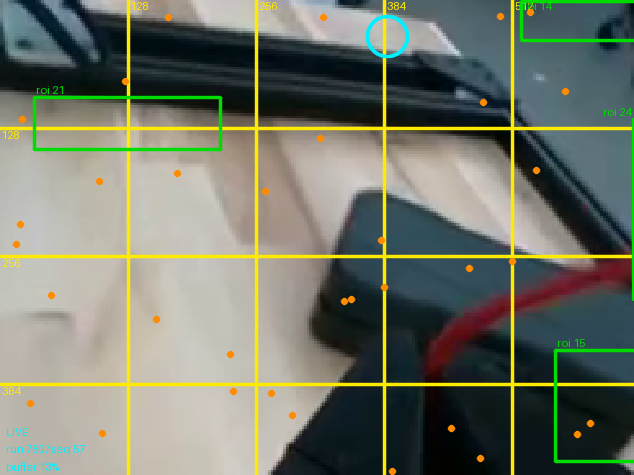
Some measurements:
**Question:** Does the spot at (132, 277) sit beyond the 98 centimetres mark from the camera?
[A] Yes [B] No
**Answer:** [B] No

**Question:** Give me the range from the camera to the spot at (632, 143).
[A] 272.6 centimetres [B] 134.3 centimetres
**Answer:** [A] 272.6 centimetres

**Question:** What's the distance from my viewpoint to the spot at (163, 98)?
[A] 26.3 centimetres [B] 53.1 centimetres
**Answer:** [B] 53.1 centimetres

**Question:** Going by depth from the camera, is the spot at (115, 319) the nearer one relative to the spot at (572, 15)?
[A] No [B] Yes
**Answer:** [B] Yes

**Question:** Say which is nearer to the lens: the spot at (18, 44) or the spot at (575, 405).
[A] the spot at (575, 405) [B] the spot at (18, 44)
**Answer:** [A] the spot at (575, 405)

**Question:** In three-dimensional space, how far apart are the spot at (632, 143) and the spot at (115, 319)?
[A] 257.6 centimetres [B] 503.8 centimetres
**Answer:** [A] 257.6 centimetres

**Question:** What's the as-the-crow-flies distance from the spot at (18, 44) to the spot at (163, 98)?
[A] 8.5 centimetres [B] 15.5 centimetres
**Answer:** [A] 8.5 centimetres

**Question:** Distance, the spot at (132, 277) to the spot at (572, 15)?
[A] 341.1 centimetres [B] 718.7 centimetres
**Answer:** [A] 341.1 centimetres

